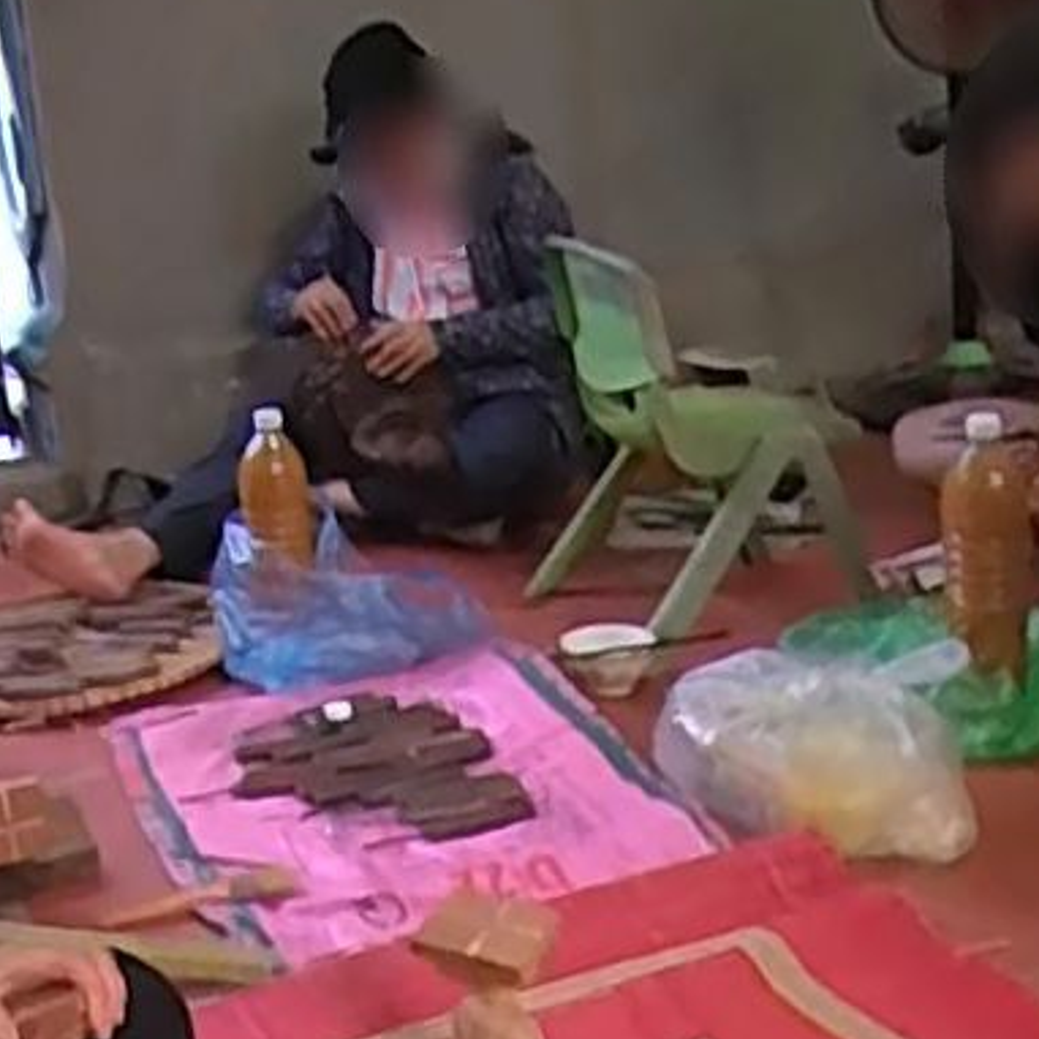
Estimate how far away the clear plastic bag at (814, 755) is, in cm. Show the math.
Edges: (654, 731), (972, 797)
Physical span ≈ 31.0 cm
Span in pixels = √((972 − 654)² + (797 − 731)²) = 325 px
Focal length ≈ 1700 px
Depth = focal length × physical span ÷ span in pixels = 1700 × 31.0 ÷ 325 = 162.2 cm
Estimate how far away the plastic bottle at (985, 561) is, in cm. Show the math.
Edges: (980, 411), (997, 675)
Physical span ≈ 27.9 cm
Span in pixels = √((997 − 980)² + (675 − 411)²) = 265 px
Depth = focal length × physical span ÷ span in pixels = 1700 × 27.9 ÷ 265 = 179.0 cm
